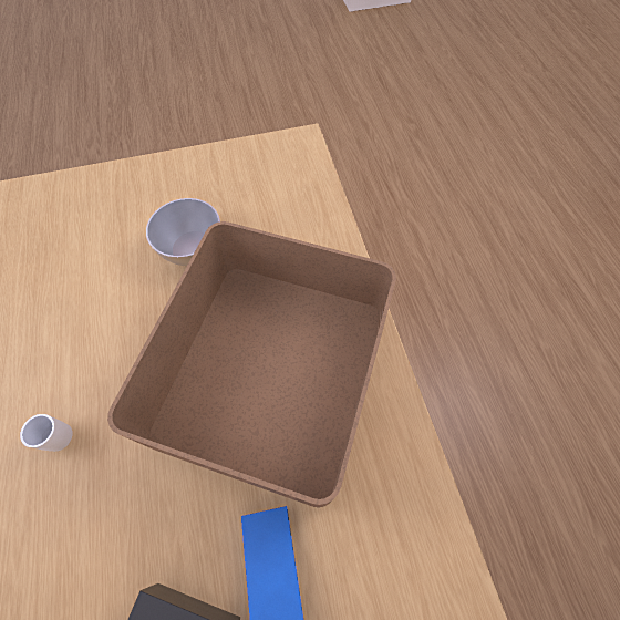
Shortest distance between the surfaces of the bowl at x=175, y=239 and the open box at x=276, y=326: 0.017 meters
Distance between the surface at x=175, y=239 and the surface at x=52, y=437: 0.313 meters
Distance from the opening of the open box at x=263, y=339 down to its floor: 0.103 meters
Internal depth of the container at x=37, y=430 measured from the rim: 0.035 meters
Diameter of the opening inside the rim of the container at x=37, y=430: 0.033 meters
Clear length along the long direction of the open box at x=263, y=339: 0.263 meters
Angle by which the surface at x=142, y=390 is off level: 90 deg
